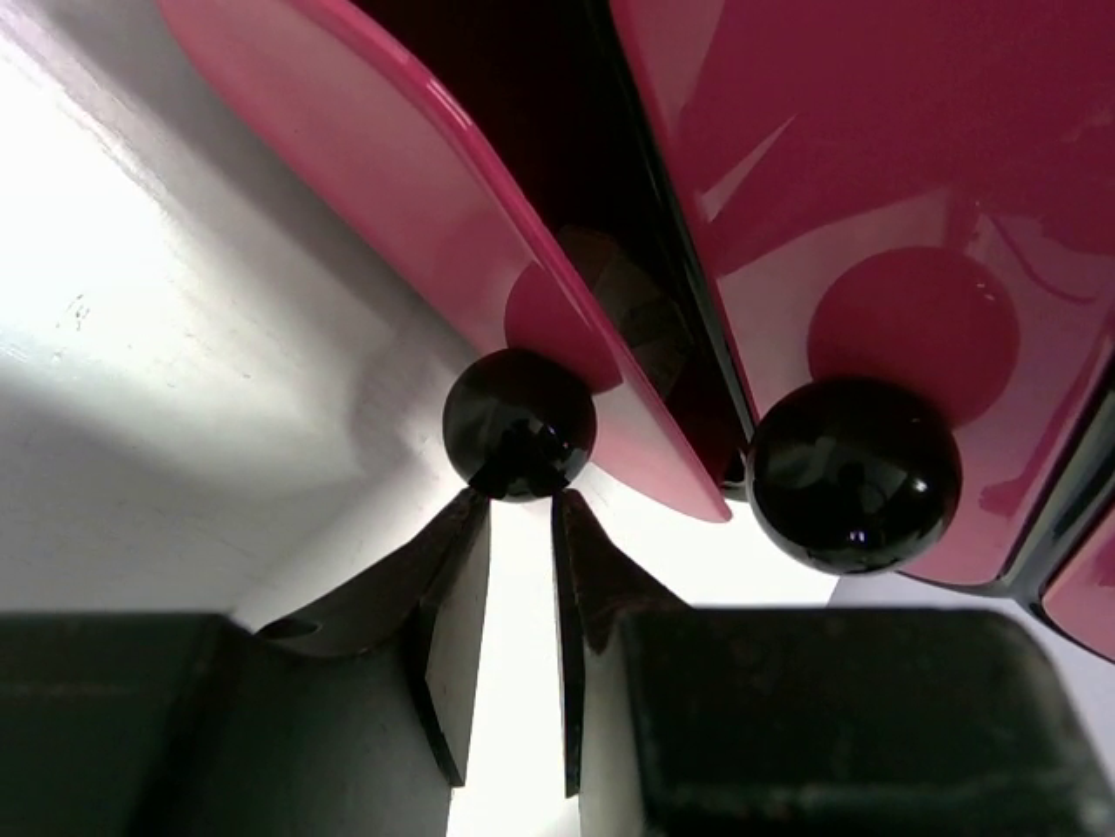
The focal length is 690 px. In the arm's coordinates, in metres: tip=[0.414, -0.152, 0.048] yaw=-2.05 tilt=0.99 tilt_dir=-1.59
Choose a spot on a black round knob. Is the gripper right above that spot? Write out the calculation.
Black round knob: at (518, 424)
Spot straight below the gripper: (414, 456)
Error right in the image ≈ -0.005 m, after correcting for the viewing angle (in raw pixels, the point is right of the landing spot)
Error up in the image ≈ 0.023 m
Image right, in the arm's axes = (cos(yaw), sin(yaw)) = (cos(-2.05), sin(-2.05)) = (-0.461, -0.887)
Image up, in the arm's axes = (-sin(yaw), cos(yaw)) = (0.887, -0.461)
Move = error right · image right + error up · image up = -0.005 · (-0.461, -0.887) + 0.023 · (0.887, -0.461) = (0.023, -0.006) m
Goal = tip + move = (0.414, -0.152) + (0.023, -0.006) = (0.437, -0.158) m
Distance to move = √(0.023² + (-0.006)²) = 0.024 m
Lined up (within 0.02 m)? 0.024 ≥ 0.02, so no
